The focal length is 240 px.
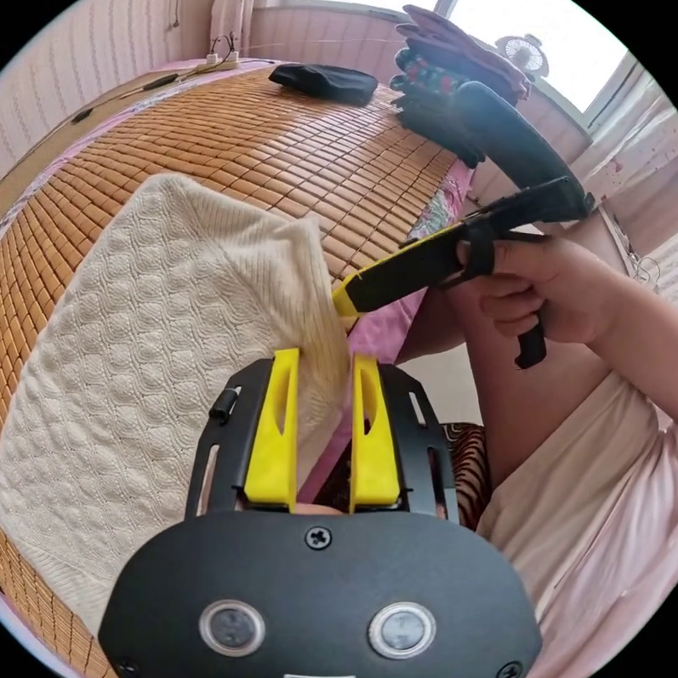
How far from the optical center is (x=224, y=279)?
22.9cm

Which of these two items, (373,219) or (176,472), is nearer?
(176,472)

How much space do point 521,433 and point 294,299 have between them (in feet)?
0.97

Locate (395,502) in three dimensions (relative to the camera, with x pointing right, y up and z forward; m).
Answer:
(0.017, -0.048, 0.060)

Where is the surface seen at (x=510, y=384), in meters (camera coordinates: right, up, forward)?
(0.210, -0.052, 0.247)

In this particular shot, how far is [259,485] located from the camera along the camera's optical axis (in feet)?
0.20

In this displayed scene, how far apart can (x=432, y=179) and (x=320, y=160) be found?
228mm

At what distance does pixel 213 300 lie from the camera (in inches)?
8.70

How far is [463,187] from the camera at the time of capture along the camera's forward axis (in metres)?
0.47

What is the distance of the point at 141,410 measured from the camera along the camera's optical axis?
0.559ft

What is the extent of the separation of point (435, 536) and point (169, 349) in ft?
0.80

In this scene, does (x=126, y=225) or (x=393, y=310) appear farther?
(x=393, y=310)

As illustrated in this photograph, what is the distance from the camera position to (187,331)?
0.21 m

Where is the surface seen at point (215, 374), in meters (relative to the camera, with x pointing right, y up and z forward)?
(-0.113, -0.032, 0.201)

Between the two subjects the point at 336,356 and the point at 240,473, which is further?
the point at 336,356

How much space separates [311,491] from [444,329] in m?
0.37

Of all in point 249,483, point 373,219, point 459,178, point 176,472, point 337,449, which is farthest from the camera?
point 459,178

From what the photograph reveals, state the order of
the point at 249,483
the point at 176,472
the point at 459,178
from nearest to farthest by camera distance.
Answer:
the point at 249,483 → the point at 176,472 → the point at 459,178

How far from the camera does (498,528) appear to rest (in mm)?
177

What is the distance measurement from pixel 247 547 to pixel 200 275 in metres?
0.25

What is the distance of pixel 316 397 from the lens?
0.22 meters

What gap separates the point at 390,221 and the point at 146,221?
316 millimetres

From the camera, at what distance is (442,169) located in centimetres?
44.1
